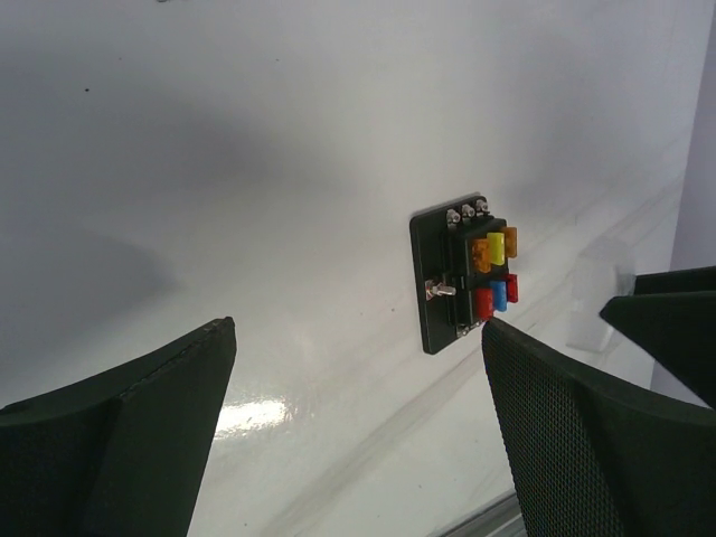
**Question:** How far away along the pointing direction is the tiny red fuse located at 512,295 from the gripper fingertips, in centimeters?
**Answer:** Estimated 7.2 cm.

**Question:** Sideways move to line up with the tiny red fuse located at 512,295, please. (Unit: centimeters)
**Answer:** Estimate: 9.8 cm right.

